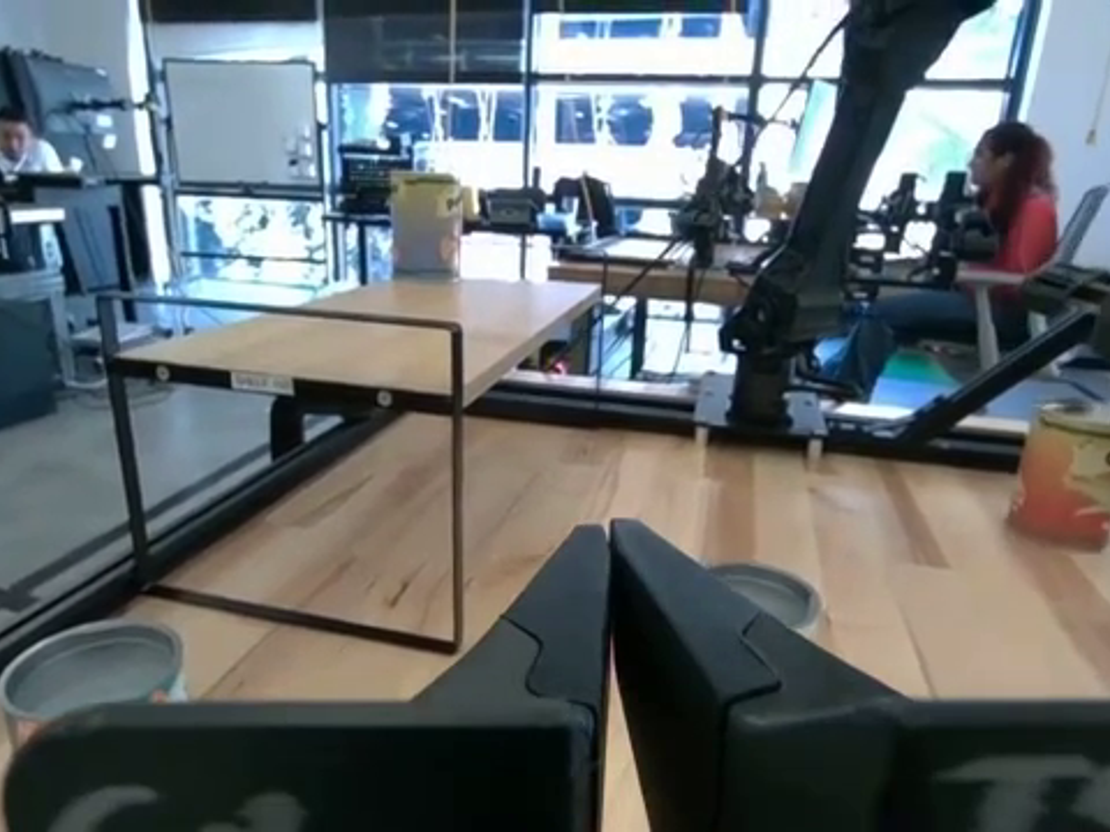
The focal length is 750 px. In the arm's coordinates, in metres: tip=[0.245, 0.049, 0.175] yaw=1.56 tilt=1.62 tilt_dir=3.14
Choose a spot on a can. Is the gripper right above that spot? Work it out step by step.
Can: at (107, 662)
Where the gripper would land: below the picture
Error right in the picture ≈ -0.186 m
Error up in the picture ≈ 0.171 m
Picture right, in the arm's axes = (cos(yaw), sin(yaw)) = (cos(1.56), sin(1.56)) = (0.011, 1.000)
Picture up, in the arm's axes = (-sin(yaw), cos(yaw)) = (-1.000, 0.011)
Move = error right × picture right + error up × picture up = -0.186 × (0.011, 1.000) + 0.171 × (-1.000, 0.011) = (-0.173, -0.184) m
New position = tip + move = (0.245, 0.049) + (-0.173, -0.184) = (0.072, -0.135) m
Length of the move = √((-0.173)² + (-0.184)²) = 0.253 m
Lined up (within 0.02 m)? 0.253 ≥ 0.02, so no
